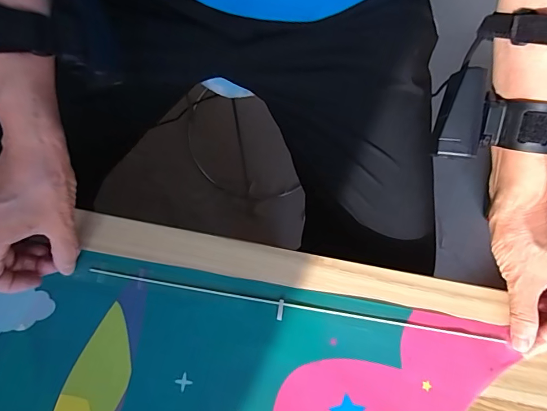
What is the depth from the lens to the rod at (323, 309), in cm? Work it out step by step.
Edge pixels: (88, 269), (505, 341)
Physical size across the line of sight ~ 36.5 cm
Apparent size = sqrt((505 - 88)**2 + (341 - 269)**2) = 423 px
Focal length ~ 400 px
Distance from the camera = focal length * physical size / apparent size = 400 * 36.5 / 423 = 34.5 cm
